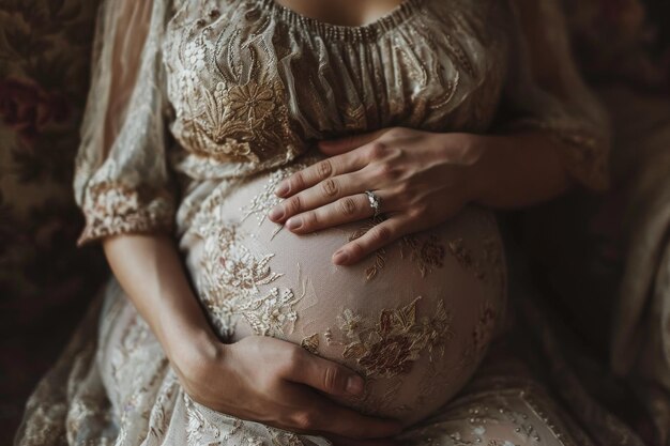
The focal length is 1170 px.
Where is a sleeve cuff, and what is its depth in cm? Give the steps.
Pixel: (125, 212)
Edge pixels: (85, 215), (173, 206)
Size in the image = sqrt((173 - 85)^2 + (215 - 206)^2) = 88 px
Real size ≈ 10.0 cm
Distance from the camera = focal length * real size / size in the image = 1170 * 10.0 / 88 = 133.0 cm
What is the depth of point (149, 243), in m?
1.32
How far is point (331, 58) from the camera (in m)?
1.26
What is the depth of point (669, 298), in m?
1.39
